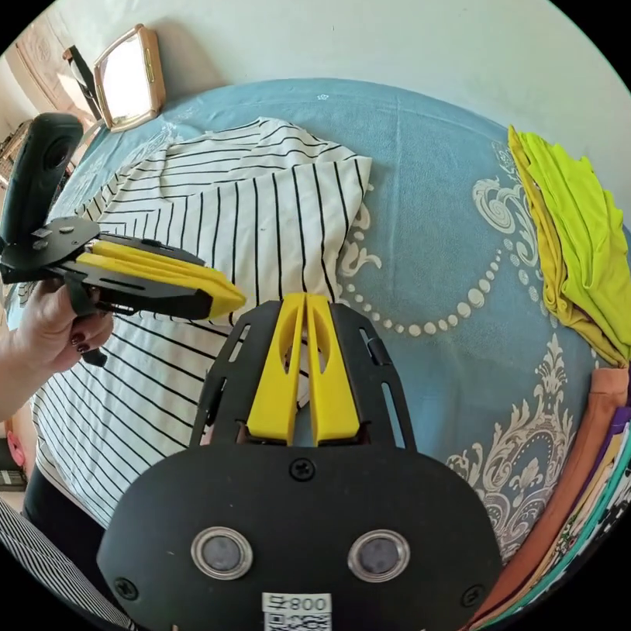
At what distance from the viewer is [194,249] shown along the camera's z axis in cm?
29.7

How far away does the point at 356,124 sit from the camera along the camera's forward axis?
1.131 ft

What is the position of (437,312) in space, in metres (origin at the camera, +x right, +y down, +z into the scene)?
(0.154, -0.002, 0.249)

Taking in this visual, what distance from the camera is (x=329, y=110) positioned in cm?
36.5

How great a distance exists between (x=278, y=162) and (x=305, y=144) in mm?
65

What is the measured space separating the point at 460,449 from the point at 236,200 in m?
0.480

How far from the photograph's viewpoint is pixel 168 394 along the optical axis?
242 mm

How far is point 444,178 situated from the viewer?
0.982ft

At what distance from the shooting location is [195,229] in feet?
1.006

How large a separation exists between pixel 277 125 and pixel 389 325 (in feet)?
1.362

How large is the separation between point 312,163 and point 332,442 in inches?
14.57

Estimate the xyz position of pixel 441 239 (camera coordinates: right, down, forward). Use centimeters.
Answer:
(18.5, -10.7, 27.4)

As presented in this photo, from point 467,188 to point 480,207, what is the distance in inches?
1.70

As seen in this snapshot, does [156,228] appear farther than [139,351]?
Yes

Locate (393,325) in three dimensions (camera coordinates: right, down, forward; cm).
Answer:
(9.4, 1.2, 25.2)

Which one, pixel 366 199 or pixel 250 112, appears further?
pixel 250 112

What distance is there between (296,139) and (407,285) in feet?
1.049

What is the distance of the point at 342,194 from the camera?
0.289 metres

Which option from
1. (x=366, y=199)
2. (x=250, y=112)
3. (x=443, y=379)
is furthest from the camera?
(x=250, y=112)

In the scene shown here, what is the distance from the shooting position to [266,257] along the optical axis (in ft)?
0.923

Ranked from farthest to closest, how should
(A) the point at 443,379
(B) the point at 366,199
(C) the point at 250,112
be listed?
(C) the point at 250,112, (B) the point at 366,199, (A) the point at 443,379

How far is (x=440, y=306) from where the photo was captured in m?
0.251

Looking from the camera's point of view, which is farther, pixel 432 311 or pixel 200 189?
pixel 200 189
